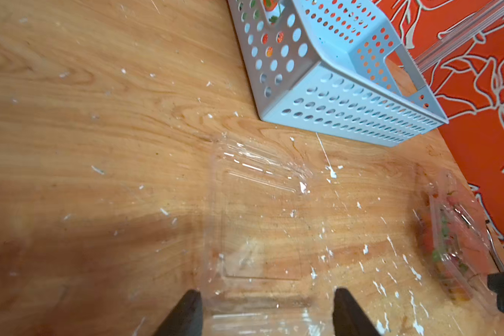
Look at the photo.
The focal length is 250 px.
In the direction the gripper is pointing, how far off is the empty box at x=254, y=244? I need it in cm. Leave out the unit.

6.5

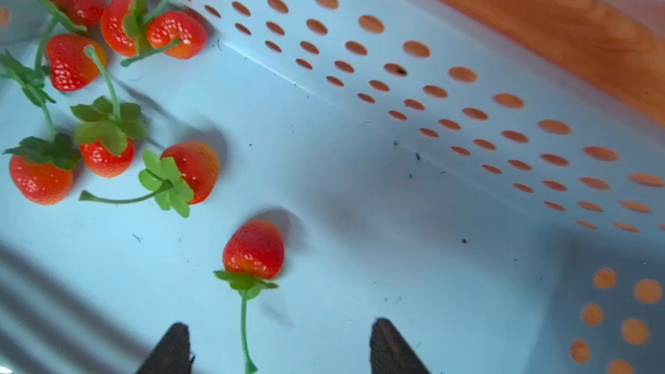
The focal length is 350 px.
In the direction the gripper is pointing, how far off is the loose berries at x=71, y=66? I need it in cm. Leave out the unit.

8.5

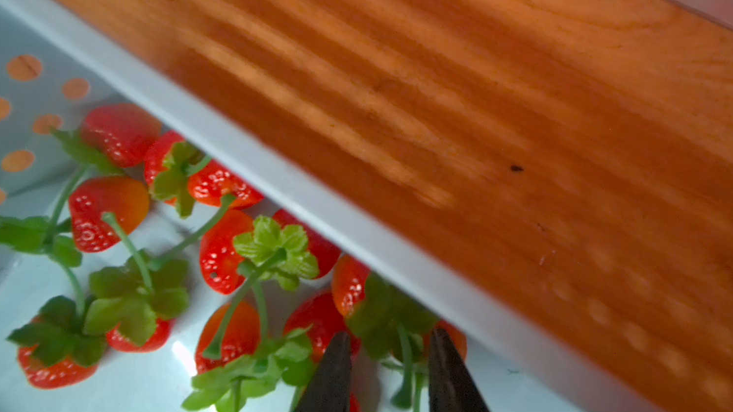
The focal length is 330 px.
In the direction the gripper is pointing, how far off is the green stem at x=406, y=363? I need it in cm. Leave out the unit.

0.5

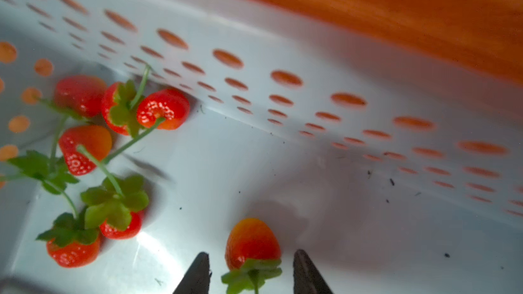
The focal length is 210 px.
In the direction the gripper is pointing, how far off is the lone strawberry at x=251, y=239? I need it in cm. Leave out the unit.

1.0

